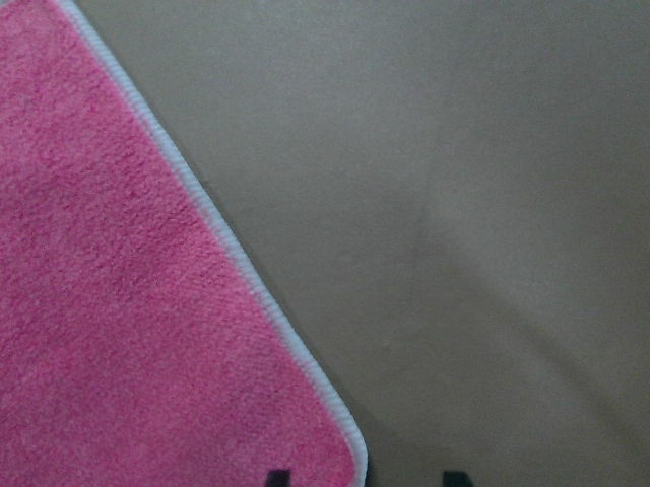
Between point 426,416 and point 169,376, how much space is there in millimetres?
94

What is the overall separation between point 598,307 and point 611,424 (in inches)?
1.58

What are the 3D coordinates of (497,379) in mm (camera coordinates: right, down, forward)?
(60, 49, 166)

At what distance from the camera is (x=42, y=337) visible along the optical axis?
17.7 centimetres

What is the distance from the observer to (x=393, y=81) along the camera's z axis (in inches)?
6.93

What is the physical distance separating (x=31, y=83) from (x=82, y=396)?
4.86 inches

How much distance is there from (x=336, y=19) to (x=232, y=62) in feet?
0.142

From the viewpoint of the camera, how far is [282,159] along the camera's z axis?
177mm

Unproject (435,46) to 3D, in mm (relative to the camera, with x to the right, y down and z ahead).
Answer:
(41, -73, 176)

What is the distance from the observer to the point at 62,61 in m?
0.185

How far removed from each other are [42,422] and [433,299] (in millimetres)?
152

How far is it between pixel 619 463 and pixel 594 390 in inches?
1.01

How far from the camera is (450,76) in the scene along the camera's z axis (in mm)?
174

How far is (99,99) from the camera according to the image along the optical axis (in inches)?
7.19

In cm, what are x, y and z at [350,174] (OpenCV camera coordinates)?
(0.9, -2.5, 17.5)

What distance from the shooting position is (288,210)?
176 millimetres

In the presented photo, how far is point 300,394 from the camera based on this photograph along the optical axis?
16.8 cm

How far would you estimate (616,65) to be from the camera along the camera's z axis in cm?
17.0
